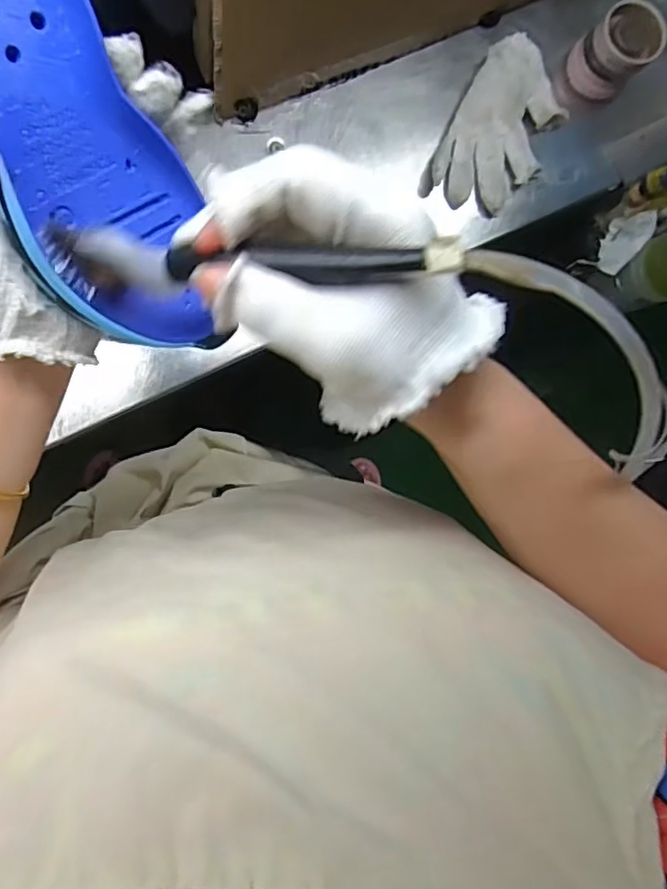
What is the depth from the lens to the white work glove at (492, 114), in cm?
62.5
